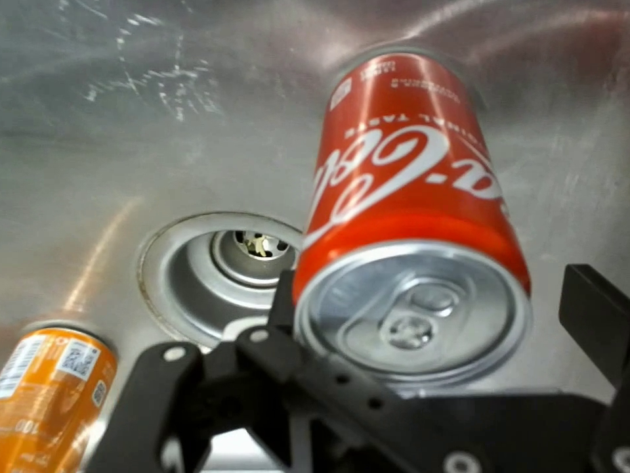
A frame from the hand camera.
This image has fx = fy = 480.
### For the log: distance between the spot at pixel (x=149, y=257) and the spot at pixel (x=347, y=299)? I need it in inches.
Estimated: 6.2 in.

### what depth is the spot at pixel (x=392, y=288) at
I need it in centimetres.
The depth is 10.6 cm.

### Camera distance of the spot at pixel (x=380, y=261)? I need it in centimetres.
The depth is 10.1 cm.

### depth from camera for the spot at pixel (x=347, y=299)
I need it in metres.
It's about 0.108 m away.

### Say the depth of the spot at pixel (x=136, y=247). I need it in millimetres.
Estimated at 234 mm.

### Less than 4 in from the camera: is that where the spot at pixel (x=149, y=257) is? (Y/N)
N

